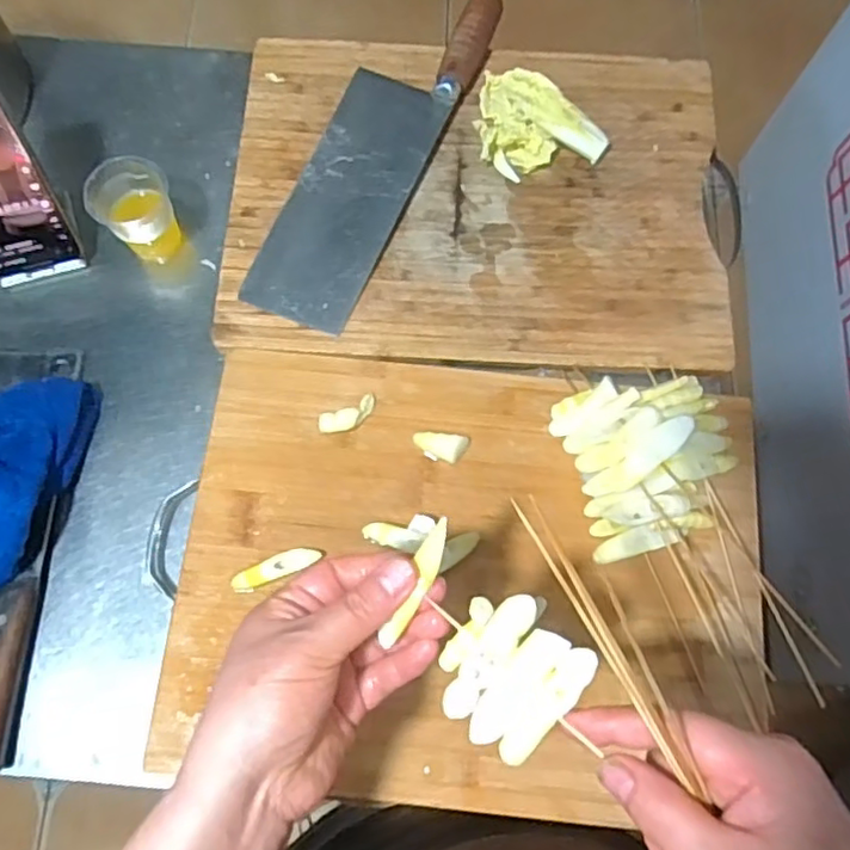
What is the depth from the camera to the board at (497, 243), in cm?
57.0
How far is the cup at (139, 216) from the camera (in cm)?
56.2
